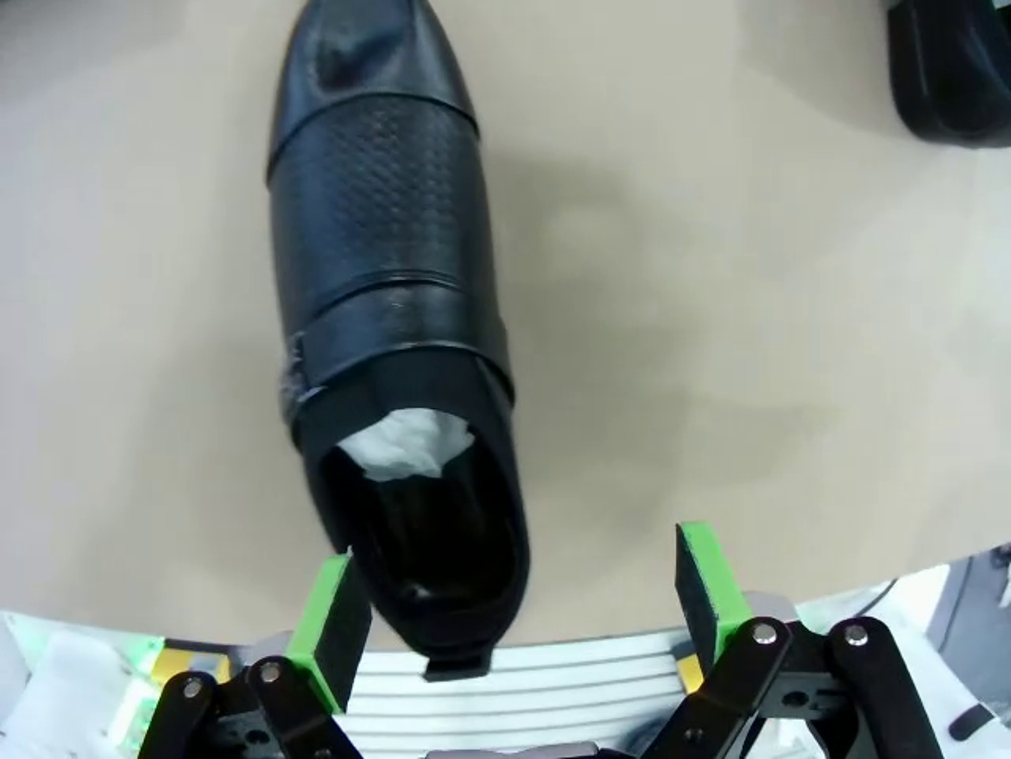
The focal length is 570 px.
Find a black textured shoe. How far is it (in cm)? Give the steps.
Position in the image: (384, 264)
Edges: (290, 348), (502, 327)
Apparent size = sqrt((502 - 290)**2 + (348 - 327)**2) = 213 px
Real size ~ 6.9 cm
Distance from the camera = focal length * real size / apparent size = 570 * 6.9 / 213 = 18.5 cm
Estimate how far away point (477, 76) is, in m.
0.22
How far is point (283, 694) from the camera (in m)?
0.09
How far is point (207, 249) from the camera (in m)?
0.23
